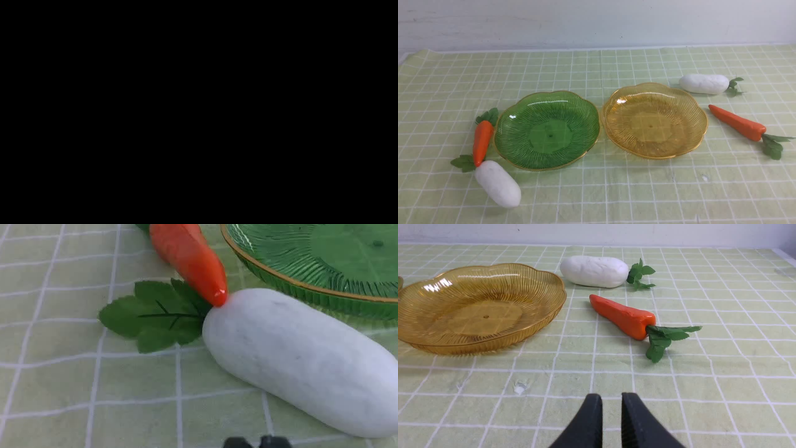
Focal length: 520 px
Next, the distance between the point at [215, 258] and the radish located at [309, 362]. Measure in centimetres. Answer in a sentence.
They're about 9.6 cm apart.
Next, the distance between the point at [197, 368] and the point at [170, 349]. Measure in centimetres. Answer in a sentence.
They're about 2.6 cm apart.
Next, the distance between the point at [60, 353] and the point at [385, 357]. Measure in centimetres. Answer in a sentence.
They're about 19.8 cm apart.
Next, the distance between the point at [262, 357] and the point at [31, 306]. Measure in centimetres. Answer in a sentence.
They're about 18.9 cm apart.
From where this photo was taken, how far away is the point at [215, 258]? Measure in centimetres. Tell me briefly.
Close to 31.0 cm.
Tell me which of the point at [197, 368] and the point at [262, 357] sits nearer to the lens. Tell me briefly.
The point at [262, 357], I think.
